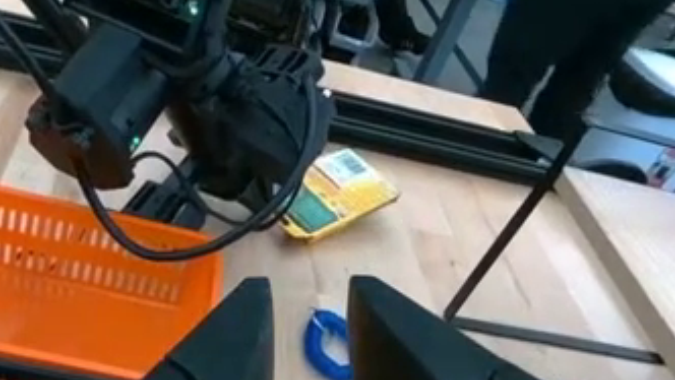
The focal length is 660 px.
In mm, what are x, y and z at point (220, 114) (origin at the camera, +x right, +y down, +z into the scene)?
(-72, -45, 392)

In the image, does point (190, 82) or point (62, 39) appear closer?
point (190, 82)

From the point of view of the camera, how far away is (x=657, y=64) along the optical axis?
234.6 cm

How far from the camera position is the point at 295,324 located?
17.56 inches

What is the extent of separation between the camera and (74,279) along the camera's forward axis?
1.281ft

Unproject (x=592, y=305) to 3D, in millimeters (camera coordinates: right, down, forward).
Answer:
(213, 99, 593)

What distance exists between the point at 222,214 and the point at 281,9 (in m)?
0.16

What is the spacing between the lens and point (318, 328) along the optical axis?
439 mm

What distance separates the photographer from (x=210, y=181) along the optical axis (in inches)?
17.08

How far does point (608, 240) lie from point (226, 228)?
26.1cm

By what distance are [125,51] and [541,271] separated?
427mm

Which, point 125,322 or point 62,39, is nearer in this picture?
point 125,322

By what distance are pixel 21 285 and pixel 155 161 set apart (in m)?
0.18

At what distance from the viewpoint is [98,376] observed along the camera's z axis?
0.948ft

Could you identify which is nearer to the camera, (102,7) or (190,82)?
(102,7)

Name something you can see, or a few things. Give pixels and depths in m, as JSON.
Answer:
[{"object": "box", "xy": [340, 196], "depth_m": 0.562}]

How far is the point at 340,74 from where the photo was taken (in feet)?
2.55

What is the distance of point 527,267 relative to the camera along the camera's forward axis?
0.61 metres
